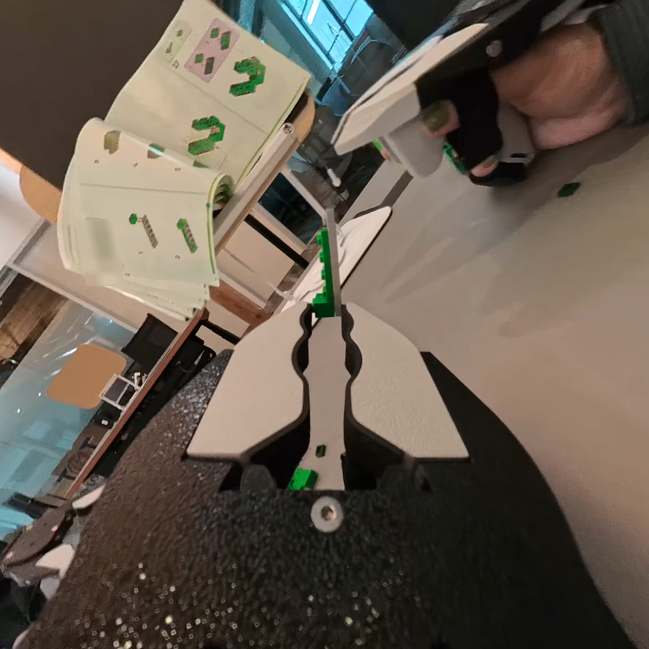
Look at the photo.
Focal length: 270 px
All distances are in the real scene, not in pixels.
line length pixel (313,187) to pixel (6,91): 3534 mm.
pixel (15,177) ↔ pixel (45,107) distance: 3828 mm.
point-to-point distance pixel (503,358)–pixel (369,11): 5868 mm.
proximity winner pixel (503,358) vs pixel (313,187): Pixel (503,358).
